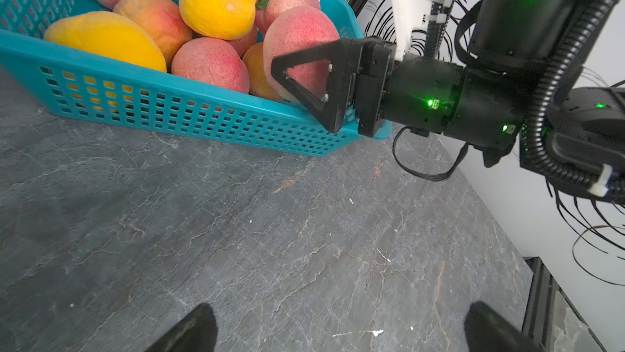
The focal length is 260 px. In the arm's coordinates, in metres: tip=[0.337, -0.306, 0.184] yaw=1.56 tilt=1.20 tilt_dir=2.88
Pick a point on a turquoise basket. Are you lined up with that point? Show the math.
Turquoise basket: at (170, 106)
Spot straight below the gripper: (221, 351)
Error right in the image ≈ -0.098 m
Error up in the image ≈ 0.154 m
Image right, in the arm's axes = (cos(yaw), sin(yaw)) = (cos(1.56), sin(1.56)) = (0.011, 1.000)
Image up, in the arm's axes = (-sin(yaw), cos(yaw)) = (-1.000, 0.011)
Move = error right × image right + error up × image up = -0.098 × (0.011, 1.000) + 0.154 × (-1.000, 0.011) = (-0.155, -0.096) m
Goal = tip + move = (0.337, -0.306) + (-0.155, -0.096) = (0.182, -0.402) m
Distance to move = √((-0.155)² + (-0.096)²) = 0.182 m
Lined up (within 0.02 m)? 0.182 ≥ 0.02, so no
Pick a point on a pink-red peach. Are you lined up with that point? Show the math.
Pink-red peach: at (207, 60)
Spot straight below the gripper: (221, 351)
Error right in the image ≈ -0.088 m
Error up in the image ≈ 0.212 m
Image right, in the arm's axes = (cos(yaw), sin(yaw)) = (cos(1.56), sin(1.56)) = (0.011, 1.000)
Image up, in the arm's axes = (-sin(yaw), cos(yaw)) = (-1.000, 0.011)
Move = error right × image right + error up × image up = -0.088 × (0.011, 1.000) + 0.212 × (-1.000, 0.011) = (-0.213, -0.086) m
Goal = tip + move = (0.337, -0.306) + (-0.213, -0.086) = (0.124, -0.392) m
Distance to move = √((-0.213)² + (-0.086)²) = 0.230 m
Lined up (within 0.02 m)? 0.230 ≥ 0.02, so no
